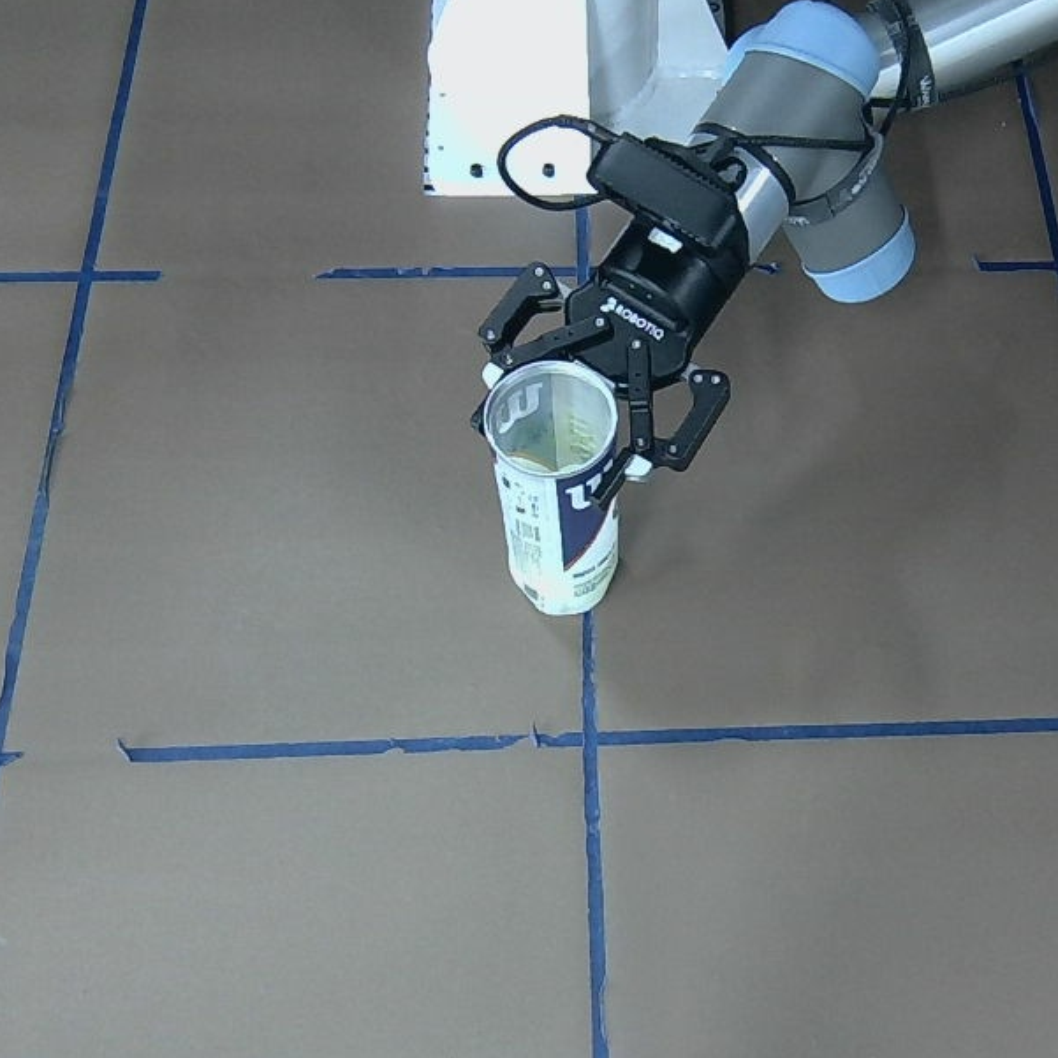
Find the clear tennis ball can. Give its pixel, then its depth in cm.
(551, 425), 76.4 cm
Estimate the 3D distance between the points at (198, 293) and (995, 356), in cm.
64.0
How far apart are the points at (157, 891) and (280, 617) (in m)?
0.199
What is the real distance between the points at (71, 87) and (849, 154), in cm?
72.4
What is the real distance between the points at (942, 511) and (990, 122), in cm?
39.9
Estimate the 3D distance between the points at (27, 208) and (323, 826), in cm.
59.0
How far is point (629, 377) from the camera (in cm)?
70.5
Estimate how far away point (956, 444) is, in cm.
94.8
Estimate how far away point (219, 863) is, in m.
0.786
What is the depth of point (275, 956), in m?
0.767
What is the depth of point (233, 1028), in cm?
74.8
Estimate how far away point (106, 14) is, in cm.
107.7
